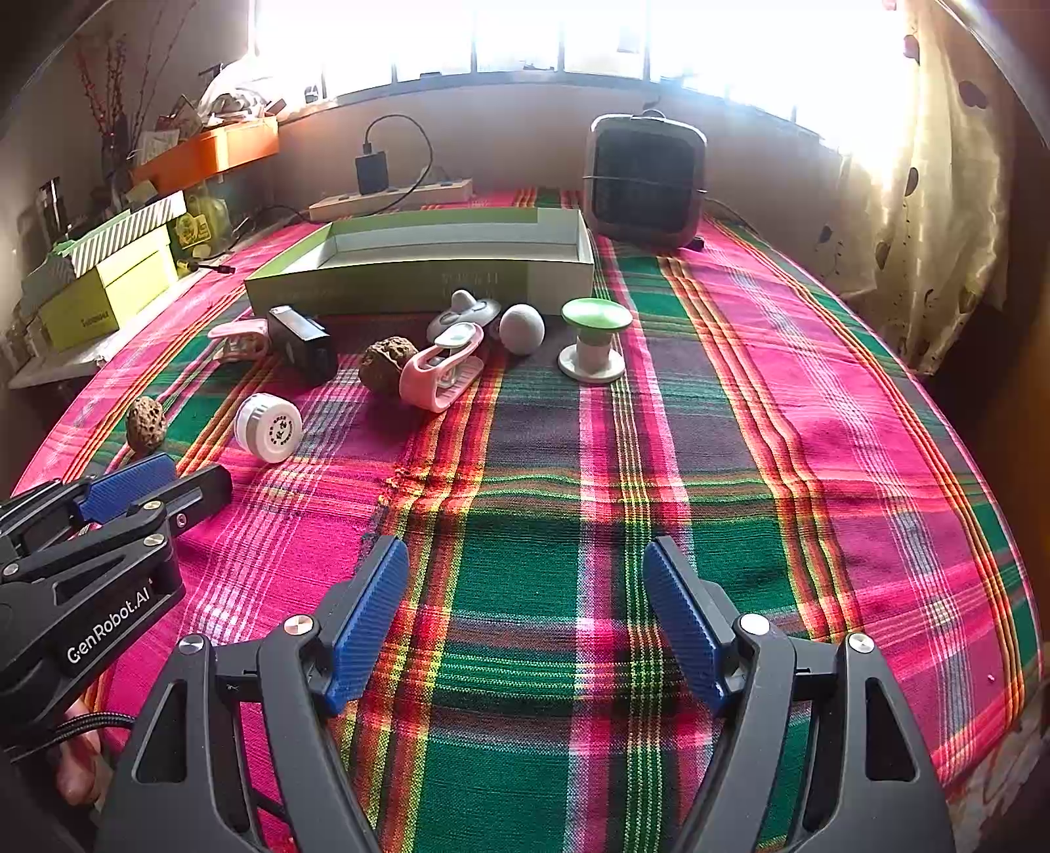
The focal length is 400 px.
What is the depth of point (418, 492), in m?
0.14
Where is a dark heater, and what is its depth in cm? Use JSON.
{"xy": [643, 179], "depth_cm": 30.8}
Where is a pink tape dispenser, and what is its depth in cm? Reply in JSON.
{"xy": [443, 371], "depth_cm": 16.4}
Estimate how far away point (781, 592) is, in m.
0.11
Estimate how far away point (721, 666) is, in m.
0.06
